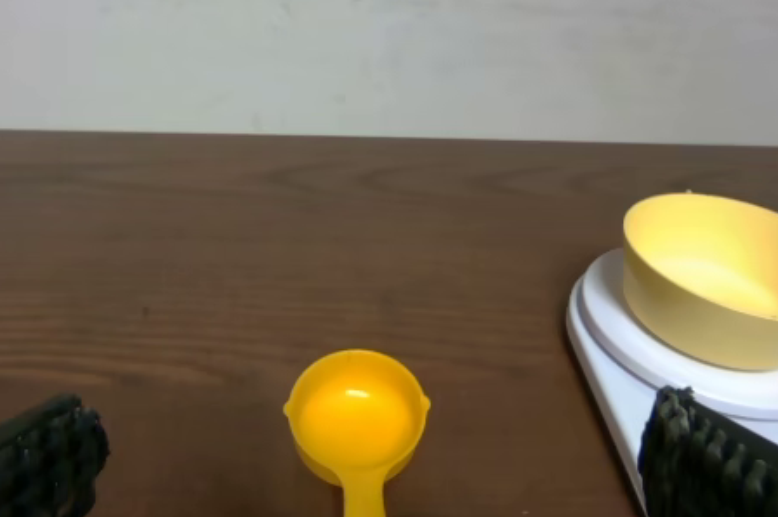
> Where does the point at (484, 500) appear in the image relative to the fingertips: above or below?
Below
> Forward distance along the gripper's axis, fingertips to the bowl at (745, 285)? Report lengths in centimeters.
21.7 centimeters
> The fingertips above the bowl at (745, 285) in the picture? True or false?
False
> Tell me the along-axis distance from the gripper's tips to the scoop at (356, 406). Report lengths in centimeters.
14.9 centimeters
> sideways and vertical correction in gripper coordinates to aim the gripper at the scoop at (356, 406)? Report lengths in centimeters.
1.0 centimeters left / 13.6 centimeters down
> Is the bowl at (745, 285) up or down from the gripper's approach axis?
Down
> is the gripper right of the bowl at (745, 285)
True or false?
False
